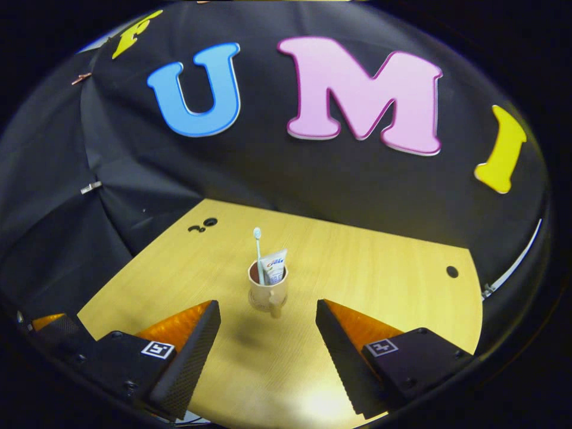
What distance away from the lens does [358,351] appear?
0.227ft

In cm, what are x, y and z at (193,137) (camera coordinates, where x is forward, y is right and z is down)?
(49.2, -27.3, -27.2)

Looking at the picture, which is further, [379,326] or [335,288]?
[335,288]

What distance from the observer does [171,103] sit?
0.393m

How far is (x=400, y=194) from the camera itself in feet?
1.498

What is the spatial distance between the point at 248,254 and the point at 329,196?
1.001ft

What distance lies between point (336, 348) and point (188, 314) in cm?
10.3

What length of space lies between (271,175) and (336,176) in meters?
0.189

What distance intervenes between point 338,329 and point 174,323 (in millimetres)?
105

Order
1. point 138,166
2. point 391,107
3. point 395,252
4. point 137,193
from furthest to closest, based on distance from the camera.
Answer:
point 137,193, point 138,166, point 395,252, point 391,107

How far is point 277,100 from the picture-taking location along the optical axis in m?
0.359

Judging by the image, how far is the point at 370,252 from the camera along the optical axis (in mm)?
534

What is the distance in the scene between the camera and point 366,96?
29.9cm

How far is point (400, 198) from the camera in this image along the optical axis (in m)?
0.465

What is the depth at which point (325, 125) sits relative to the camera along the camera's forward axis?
0.377 meters

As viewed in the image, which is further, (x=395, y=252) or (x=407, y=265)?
(x=395, y=252)

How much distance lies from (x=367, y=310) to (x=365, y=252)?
0.210m

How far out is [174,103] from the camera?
1.290 feet

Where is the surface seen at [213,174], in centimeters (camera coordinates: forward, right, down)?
(62.8, -25.3, -16.3)

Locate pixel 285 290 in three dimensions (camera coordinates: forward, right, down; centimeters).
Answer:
(37.0, 0.2, 17.9)

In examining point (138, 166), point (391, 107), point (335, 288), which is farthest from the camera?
point (138, 166)

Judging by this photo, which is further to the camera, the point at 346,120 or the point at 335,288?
the point at 335,288

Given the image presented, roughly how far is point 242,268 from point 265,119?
1.435 feet
